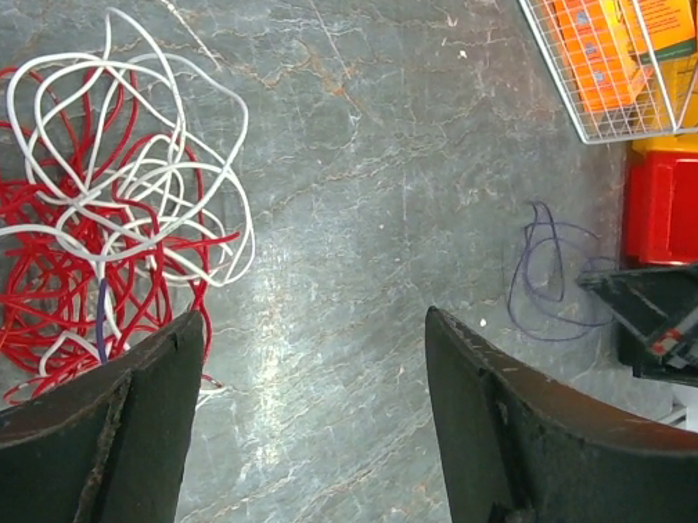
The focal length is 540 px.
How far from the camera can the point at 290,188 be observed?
294mm

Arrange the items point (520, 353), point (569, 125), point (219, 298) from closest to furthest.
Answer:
point (219, 298) < point (520, 353) < point (569, 125)

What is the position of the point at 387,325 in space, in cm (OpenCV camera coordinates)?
(2.4, 4.1, 35.0)

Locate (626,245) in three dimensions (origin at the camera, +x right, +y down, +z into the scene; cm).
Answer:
(30.6, -1.8, 61.3)

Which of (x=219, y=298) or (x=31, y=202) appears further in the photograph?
(x=219, y=298)

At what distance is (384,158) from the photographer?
0.345m

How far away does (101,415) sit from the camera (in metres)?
0.078

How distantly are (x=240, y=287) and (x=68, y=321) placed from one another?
0.305ft

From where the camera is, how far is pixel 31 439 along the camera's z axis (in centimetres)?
6.2

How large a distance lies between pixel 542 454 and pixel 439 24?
36.5cm

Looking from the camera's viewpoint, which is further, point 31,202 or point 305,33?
point 305,33

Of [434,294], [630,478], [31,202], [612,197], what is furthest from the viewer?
[612,197]

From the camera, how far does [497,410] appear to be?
8.8cm

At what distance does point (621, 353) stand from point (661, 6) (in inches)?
13.86

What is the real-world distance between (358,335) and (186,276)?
132 mm

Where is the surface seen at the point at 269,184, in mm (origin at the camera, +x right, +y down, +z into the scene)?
(-42, -40, 284)

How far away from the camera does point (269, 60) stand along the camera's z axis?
281 millimetres

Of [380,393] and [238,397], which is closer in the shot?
[238,397]

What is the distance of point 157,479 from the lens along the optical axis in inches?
4.09

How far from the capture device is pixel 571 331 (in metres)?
0.532

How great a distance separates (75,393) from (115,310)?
0.147 meters

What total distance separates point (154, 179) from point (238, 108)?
59 millimetres

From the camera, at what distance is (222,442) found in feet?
0.882
